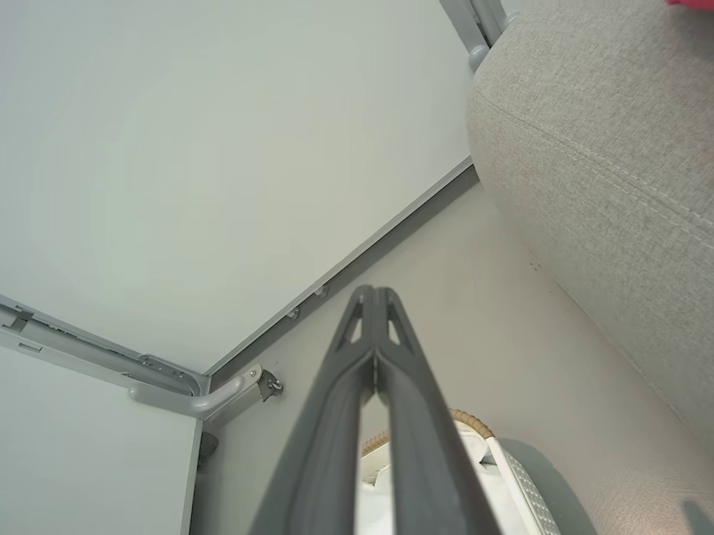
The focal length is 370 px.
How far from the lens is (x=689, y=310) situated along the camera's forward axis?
184 mm

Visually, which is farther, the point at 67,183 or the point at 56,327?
the point at 56,327

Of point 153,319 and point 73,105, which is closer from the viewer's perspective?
point 73,105

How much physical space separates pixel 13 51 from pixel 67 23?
8.7 centimetres

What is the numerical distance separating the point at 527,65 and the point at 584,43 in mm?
49

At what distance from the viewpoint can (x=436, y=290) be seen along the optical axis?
2.320 ft

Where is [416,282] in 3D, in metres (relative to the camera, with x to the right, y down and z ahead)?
(0.124, 0.031, 0.752)

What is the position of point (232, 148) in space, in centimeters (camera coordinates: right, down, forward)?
(-21.6, -20.7, 63.5)

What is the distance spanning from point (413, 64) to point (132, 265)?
0.66 m

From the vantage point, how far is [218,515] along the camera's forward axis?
79.6 cm

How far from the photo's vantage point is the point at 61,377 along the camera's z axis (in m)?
0.73

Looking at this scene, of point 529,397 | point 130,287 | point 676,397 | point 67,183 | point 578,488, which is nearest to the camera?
point 676,397

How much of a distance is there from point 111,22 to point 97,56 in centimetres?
5.3

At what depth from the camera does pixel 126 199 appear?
65.2cm

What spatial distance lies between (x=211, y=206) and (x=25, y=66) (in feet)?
1.05

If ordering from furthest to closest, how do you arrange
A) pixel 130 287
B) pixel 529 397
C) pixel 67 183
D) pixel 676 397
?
pixel 130 287 → pixel 67 183 → pixel 529 397 → pixel 676 397

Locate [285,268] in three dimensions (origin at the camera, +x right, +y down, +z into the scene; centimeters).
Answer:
(-16.1, 0.2, 82.7)

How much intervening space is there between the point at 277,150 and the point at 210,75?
0.505ft

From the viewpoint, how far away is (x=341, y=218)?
0.77 m

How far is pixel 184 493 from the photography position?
2.557 ft

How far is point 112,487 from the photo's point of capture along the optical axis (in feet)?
2.25

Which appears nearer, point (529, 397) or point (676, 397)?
point (676, 397)

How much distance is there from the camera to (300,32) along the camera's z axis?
21.35 inches
